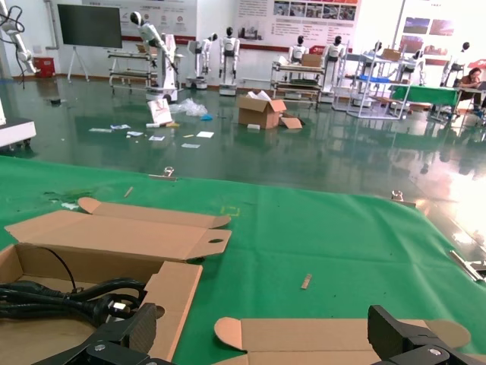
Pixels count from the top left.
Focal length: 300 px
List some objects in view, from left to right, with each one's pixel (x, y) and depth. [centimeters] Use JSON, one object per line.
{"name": "white humanoid robot", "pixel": [13, 130], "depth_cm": 265.3}
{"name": "black power cable", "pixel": [20, 299], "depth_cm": 35.0}
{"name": "red box", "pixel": [45, 65], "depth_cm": 573.6}
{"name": "black display screen", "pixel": [80, 25], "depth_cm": 564.0}
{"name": "open cardboard box", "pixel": [151, 246], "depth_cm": 42.9}
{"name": "white humanoid robot", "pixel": [165, 87], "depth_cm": 516.7}
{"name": "metal binder clip", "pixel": [168, 172], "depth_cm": 79.4}
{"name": "clear plastic bag", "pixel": [188, 106], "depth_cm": 474.3}
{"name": "white humanoid robot", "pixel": [201, 50], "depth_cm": 567.2}
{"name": "white humanoid robot", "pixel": [229, 46], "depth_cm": 558.3}
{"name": "wall poster", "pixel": [260, 23], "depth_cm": 554.1}
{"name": "open cardboard box", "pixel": [265, 114], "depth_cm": 405.7}
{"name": "open cardboard box", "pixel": [281, 341], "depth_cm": 34.5}
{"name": "white humanoid robot", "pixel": [296, 52], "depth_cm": 543.4}
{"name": "white humanoid robot", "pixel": [334, 55], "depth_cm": 530.2}
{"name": "white humanoid robot", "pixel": [417, 61], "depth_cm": 476.9}
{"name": "white humanoid robot", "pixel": [456, 63], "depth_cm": 481.7}

